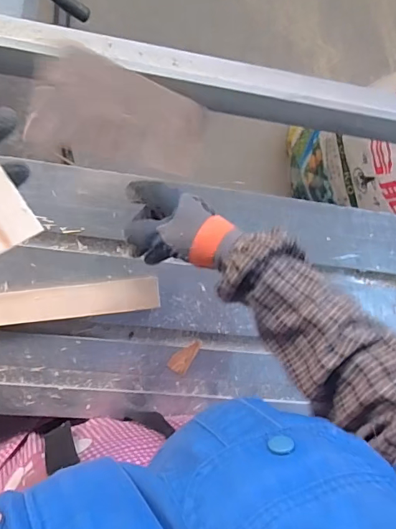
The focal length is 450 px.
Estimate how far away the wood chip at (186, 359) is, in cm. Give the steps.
Edge pixels: (197, 340), (176, 373)
Real size ≈ 5.1 cm
Apparent size = √((197 - 176)² + (373 - 340)²) = 39 px
Depth = focal length · real size / apparent size = 450 · 5.1 / 39 = 58.8 cm
